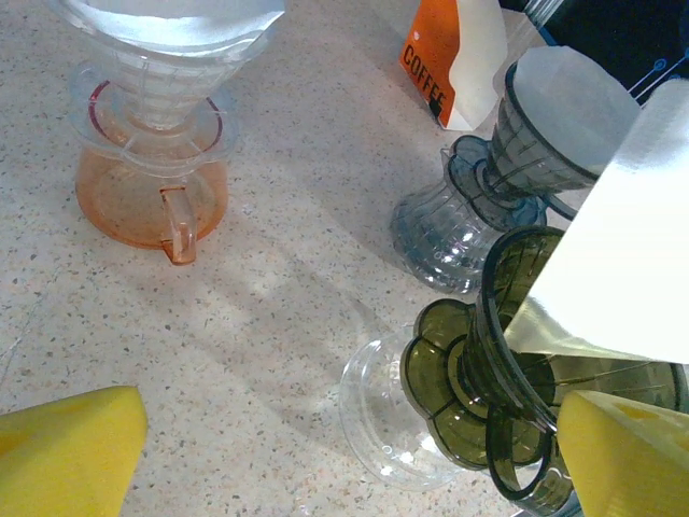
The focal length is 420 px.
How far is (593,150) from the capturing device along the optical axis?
0.775 ft

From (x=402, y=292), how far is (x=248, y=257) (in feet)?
0.44

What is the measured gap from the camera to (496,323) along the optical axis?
0.518 ft

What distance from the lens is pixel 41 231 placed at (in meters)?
0.28

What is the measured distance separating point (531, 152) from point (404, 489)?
237 millimetres

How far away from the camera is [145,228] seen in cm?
30.3

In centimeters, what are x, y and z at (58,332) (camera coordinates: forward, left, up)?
(25.5, 17.6, -4.6)

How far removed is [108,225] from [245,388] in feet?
0.48

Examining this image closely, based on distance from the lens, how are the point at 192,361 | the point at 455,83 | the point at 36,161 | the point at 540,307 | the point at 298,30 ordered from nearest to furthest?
the point at 540,307 < the point at 192,361 < the point at 36,161 < the point at 455,83 < the point at 298,30

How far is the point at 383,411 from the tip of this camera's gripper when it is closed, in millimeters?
229

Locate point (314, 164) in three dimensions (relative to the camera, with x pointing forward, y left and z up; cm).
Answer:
(40.5, 2.8, 9.0)

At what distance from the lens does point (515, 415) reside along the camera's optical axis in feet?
0.56

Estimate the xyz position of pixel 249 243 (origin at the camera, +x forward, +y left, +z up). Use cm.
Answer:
(33.5, 7.6, 1.1)

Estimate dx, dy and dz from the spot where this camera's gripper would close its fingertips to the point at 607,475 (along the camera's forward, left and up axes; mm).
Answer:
(-17, -47, -6)

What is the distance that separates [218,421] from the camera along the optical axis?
264mm

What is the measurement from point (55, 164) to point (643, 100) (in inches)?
33.22

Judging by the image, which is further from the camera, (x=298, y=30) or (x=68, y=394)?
(x=298, y=30)

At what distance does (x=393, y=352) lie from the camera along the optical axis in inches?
12.89

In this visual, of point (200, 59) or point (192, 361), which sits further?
point (192, 361)

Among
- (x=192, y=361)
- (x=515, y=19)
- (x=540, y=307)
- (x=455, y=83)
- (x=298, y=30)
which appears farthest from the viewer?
(x=515, y=19)

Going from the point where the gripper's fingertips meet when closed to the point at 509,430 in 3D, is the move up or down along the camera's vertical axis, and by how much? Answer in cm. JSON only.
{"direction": "down", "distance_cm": 4.2}

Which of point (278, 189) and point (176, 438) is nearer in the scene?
point (176, 438)

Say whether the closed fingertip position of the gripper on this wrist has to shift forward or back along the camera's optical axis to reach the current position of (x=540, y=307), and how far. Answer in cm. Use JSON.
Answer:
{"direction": "forward", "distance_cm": 7.7}

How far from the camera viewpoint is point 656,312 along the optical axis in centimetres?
16.0

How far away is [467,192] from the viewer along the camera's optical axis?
30.7 centimetres

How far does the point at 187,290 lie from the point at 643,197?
0.27 m

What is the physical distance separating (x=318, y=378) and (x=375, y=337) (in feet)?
0.20
